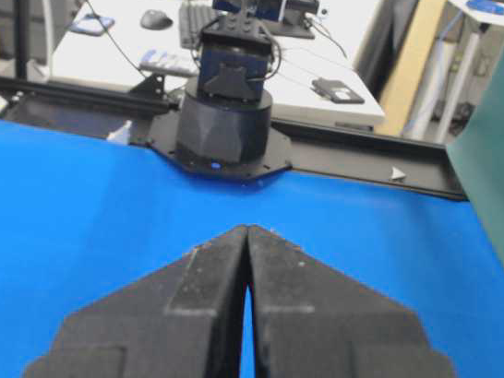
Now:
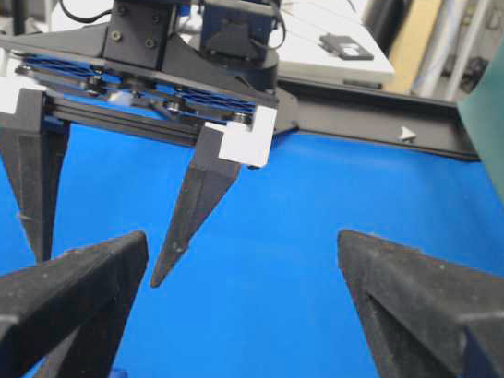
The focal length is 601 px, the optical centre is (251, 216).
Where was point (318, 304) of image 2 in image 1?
hidden
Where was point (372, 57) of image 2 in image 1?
[363, 101]
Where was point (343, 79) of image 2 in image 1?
[335, 122]
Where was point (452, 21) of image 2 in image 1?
[441, 68]
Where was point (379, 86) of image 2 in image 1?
[371, 128]
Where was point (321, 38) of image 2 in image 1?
[314, 82]
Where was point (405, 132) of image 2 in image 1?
[395, 172]
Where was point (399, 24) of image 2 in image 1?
[389, 70]
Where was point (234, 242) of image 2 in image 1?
hidden
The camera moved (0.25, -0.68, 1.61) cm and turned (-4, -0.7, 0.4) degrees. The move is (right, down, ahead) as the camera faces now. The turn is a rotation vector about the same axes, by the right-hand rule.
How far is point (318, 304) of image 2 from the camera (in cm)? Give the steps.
Same point in image 1: hidden, so can't triangulate
Depth ~ 55.3 cm
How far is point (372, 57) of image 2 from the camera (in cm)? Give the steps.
Same point in image 1: (363, 101)
Lens distortion: small
Without the rotation = (363, 101) rotated by (4, 0.7, -0.4) degrees = (372, 56)
Disparity in y = 56 - 57 = -1 px, too small to triangulate
Depth ~ 121.8 cm
